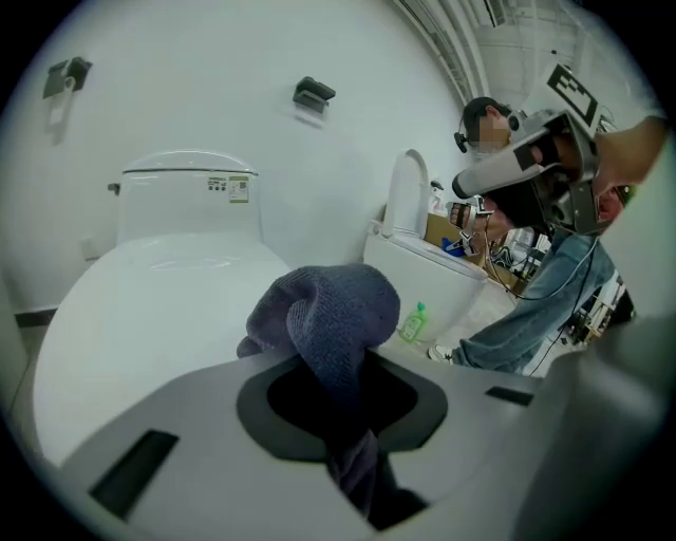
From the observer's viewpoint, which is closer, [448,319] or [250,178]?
[250,178]

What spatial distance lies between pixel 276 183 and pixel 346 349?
2.644 ft

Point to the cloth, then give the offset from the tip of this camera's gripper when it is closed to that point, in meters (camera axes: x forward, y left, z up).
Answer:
[329,317], offset (-0.040, 0.012, 0.031)

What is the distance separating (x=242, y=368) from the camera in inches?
2.30

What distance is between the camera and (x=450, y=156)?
1715 millimetres

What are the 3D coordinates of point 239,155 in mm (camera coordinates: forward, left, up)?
(517, 412, 468)

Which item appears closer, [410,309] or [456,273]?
[456,273]

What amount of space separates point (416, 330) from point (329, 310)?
2.568 ft

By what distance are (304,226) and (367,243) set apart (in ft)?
1.247

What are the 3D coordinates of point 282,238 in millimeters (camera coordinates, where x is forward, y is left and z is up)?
(820, 300, 161)

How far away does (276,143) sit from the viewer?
0.582 meters

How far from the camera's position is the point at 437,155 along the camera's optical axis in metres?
1.471

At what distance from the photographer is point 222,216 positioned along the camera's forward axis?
354 millimetres

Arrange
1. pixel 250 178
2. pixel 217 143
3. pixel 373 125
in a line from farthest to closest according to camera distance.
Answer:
pixel 373 125 > pixel 217 143 > pixel 250 178

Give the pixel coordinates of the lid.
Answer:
(149, 317)

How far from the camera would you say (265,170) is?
61.5cm

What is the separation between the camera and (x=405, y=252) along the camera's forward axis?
0.744m

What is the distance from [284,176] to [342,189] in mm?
376

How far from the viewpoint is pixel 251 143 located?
52.2cm
